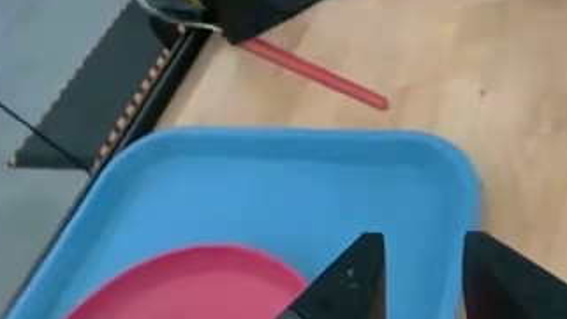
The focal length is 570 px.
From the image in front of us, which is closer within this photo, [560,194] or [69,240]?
[560,194]

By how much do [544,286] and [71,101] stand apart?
8.625 ft

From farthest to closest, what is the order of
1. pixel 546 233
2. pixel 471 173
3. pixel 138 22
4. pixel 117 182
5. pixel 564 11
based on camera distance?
pixel 138 22 > pixel 117 182 > pixel 564 11 > pixel 471 173 > pixel 546 233

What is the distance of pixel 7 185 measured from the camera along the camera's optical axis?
2.345 metres

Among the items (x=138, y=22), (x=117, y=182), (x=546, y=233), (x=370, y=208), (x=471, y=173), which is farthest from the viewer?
(x=138, y=22)

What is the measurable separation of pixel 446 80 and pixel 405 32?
0.283ft

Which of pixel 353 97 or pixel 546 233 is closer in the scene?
pixel 546 233

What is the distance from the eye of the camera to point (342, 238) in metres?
0.426

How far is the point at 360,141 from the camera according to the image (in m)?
0.457

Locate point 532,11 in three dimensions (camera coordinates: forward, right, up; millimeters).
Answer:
(497, 229, 137)

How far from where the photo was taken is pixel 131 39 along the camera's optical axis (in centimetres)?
266.6

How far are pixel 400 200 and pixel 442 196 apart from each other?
0.108 ft

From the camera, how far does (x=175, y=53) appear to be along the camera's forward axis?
0.667m

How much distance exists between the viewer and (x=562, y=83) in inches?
16.96

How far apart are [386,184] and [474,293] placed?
35.4 centimetres

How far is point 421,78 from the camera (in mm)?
503

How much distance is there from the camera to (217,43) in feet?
2.218

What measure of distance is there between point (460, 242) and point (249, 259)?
14.9 cm

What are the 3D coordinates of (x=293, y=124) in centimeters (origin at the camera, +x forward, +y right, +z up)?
(53.3, 1.1, 3.2)

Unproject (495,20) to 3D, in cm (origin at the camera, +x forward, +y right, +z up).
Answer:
(50.9, 19.8, 13.0)

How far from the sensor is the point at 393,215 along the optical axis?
0.420 metres

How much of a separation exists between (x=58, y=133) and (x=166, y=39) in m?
1.851

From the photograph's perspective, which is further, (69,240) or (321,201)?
(69,240)
